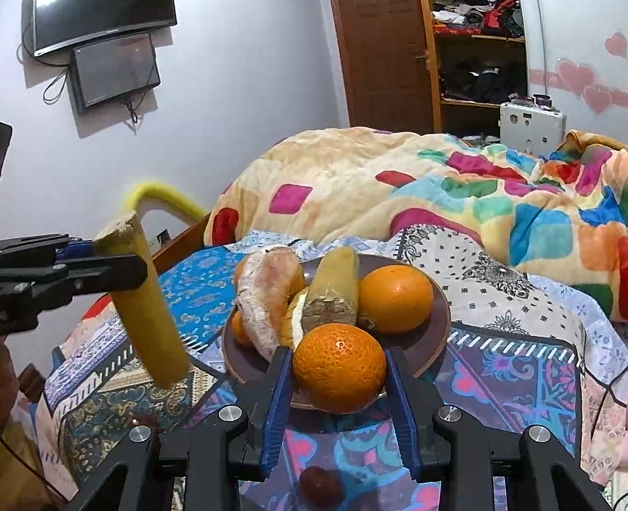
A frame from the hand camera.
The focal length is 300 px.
Input: quick q: the point at (390,294) under 400 mm from the cam?
Output: yep
Input: need distance the point at (411,65) to the point at (239,336)
Measure in millimeters.
Output: approx 2630 mm
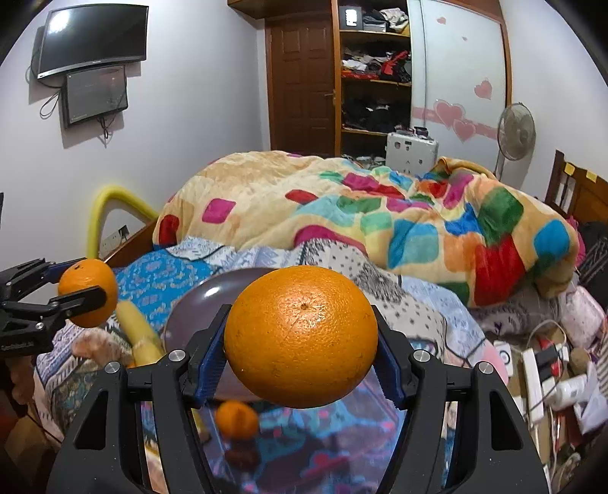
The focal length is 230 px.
Input: quick q: the point at (314,120) under 1400 mm from the cam?
Output: nope
Input: need distance the point at (456,133) to the point at (372,114)
Measure in millimeters.
Output: approx 745 mm
